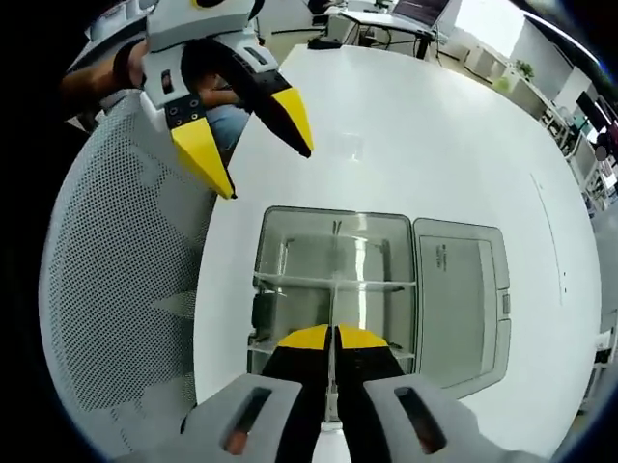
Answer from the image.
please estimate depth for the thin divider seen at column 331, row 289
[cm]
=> Looks like 18 cm.
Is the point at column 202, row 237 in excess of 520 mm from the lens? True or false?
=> false
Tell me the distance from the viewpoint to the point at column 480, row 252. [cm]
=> Looks like 16 cm.
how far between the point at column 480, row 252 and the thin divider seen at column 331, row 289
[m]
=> Best guess: 0.15 m.
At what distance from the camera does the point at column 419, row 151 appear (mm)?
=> That's 246 mm.
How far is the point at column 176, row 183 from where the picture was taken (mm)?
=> 177 mm or so.
